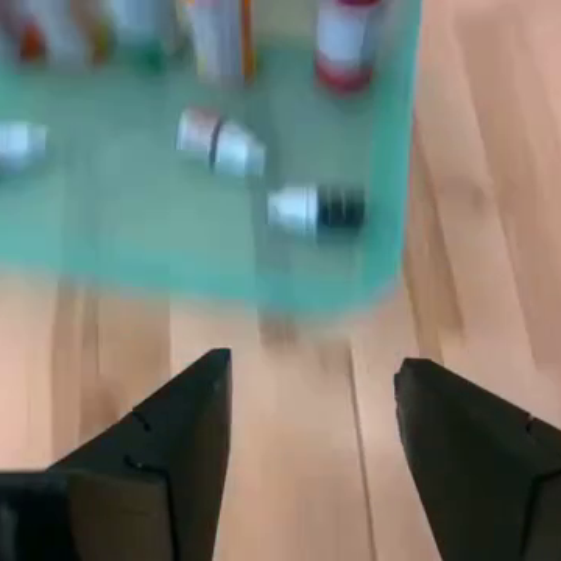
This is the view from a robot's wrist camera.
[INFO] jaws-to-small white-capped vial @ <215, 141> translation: 0.044 meters left, 0.035 meters up, 0.201 meters forward
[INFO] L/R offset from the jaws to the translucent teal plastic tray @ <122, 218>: 0.093 meters left
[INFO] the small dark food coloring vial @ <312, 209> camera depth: 0.269 meters
